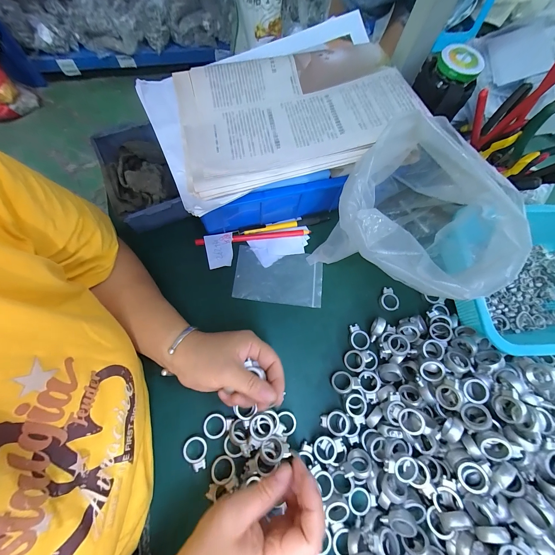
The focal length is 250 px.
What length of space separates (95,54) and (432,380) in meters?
2.663

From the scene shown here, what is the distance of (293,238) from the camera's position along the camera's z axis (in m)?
0.375

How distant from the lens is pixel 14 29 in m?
1.496

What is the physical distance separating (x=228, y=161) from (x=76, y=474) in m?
0.307

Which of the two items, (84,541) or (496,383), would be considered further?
(496,383)

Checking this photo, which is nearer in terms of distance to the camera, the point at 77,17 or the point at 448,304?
the point at 448,304

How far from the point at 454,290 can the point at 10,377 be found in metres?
0.333

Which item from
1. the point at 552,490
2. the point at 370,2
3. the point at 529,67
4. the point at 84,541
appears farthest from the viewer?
the point at 370,2

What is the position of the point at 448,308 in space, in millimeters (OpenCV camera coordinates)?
(242, 44, 354)

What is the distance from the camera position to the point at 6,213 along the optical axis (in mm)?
158

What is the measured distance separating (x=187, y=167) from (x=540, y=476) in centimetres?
48.7

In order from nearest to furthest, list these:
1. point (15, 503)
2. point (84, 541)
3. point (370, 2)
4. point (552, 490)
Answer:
point (15, 503) < point (84, 541) < point (552, 490) < point (370, 2)

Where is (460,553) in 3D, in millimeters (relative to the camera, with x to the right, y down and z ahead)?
(173, 261, 237)

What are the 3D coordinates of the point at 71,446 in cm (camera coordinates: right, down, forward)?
(-14.9, 12.3, 18.2)

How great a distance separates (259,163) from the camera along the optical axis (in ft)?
0.925

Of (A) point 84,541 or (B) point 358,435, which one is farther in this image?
(B) point 358,435

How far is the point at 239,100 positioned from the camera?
322mm

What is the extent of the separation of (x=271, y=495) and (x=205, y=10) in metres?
2.540

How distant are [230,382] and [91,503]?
0.126 meters

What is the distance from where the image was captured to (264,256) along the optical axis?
36.5cm

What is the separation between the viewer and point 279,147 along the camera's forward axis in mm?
289

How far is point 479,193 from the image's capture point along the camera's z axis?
9.11 inches

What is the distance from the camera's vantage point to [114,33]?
1772 mm
